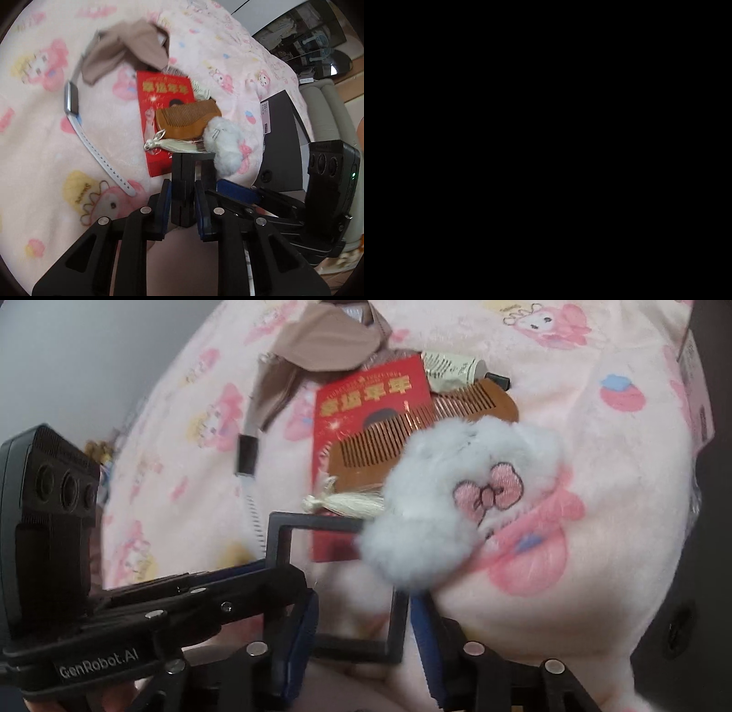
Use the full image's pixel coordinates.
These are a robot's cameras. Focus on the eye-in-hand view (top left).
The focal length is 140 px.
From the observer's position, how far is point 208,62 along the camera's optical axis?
0.891 ft

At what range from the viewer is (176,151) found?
15.7 centimetres

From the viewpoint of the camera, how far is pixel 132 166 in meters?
0.14

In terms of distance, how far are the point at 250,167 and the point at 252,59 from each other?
1.176ft

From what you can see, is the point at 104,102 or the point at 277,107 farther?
the point at 277,107

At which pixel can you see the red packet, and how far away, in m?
(164, 95), 0.172 m

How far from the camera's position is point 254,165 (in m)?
0.19

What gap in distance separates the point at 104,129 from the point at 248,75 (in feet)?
1.21

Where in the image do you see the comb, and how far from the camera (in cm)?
[188, 119], 18.3 cm

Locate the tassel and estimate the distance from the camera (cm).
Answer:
(172,144), 15.8 cm

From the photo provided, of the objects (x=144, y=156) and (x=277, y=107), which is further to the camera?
(x=277, y=107)

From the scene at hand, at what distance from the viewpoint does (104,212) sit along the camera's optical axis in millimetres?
113

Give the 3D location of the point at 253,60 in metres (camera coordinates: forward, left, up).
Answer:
(0.328, -0.225, 0.271)

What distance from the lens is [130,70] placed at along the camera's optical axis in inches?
6.09

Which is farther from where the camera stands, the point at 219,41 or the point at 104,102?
the point at 219,41

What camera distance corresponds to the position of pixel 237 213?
98 millimetres

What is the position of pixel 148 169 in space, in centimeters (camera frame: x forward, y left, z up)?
(14.8, 3.5, -2.3)

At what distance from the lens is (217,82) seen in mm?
267

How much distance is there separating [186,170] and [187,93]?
0.13 m

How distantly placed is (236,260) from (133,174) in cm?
12.2
